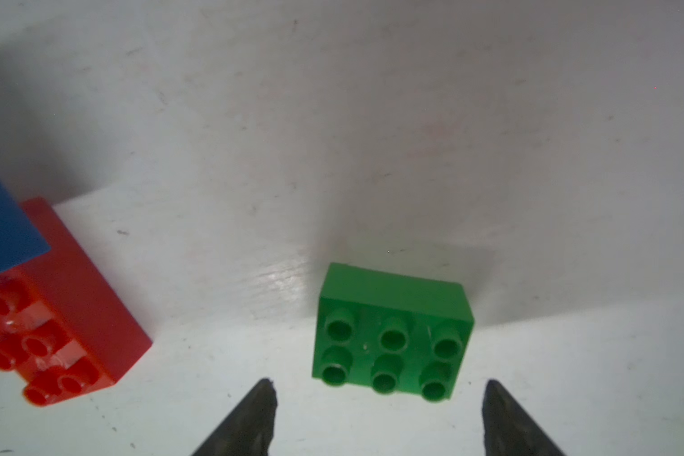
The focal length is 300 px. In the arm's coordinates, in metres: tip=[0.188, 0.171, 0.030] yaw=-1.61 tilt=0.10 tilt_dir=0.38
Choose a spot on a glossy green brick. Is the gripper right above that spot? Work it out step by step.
Glossy green brick: pixel (392, 329)
Spot straight below the gripper: (374, 387)
Gap right in the image ≈ 0.005 m
Gap up in the image ≈ 0.022 m
Image right, in the arm's axes = (cos(yaw), sin(yaw)) = (cos(-1.61), sin(-1.61)) = (-0.039, -0.999)
Image up, in the arm's axes = (-sin(yaw), cos(yaw)) = (0.999, -0.039)
Move = gap right × image right + gap up × image up = 0.005 × (-0.039, -0.999) + 0.022 × (0.999, -0.039) = (0.022, -0.006) m
Goal = tip + move = (0.188, 0.171) + (0.022, -0.006) = (0.210, 0.165) m
Length of the move = √(0.022² + (-0.006)²) = 0.023 m
Lined up (within 0.02 m)? 0.023 ≥ 0.02, so no
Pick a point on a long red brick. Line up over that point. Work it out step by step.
Long red brick: pixel (79, 301)
Spot straight below the gripper: (374, 387)
Gap right in the image ≈ -0.104 m
Gap up in the image ≈ 0.020 m
Image right, in the arm's axes = (cos(yaw), sin(yaw)) = (cos(-1.61), sin(-1.61)) = (-0.039, -0.999)
Image up, in the arm's axes = (-sin(yaw), cos(yaw)) = (0.999, -0.039)
Move = gap right × image right + gap up × image up = -0.104 × (-0.039, -0.999) + 0.020 × (0.999, -0.039) = (0.024, 0.103) m
Goal = tip + move = (0.188, 0.171) + (0.024, 0.103) = (0.212, 0.274) m
Length of the move = √(0.024² + 0.103²) = 0.106 m
Lined up already (within 0.02 m)? 0.106 ≥ 0.02, so no
